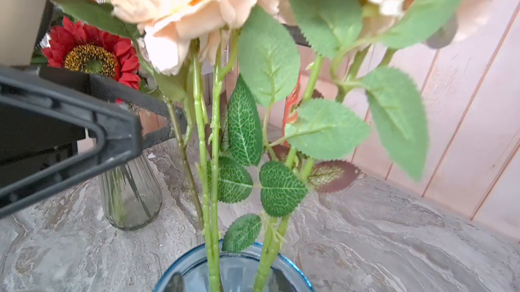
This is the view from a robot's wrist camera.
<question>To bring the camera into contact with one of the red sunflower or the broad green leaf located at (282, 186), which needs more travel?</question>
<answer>the red sunflower</answer>
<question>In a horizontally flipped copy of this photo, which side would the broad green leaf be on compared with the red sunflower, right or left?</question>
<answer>left</answer>
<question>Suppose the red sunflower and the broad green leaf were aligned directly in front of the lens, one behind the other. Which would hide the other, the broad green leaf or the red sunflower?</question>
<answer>the broad green leaf</answer>
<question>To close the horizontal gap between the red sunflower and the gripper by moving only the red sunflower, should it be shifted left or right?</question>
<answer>right</answer>
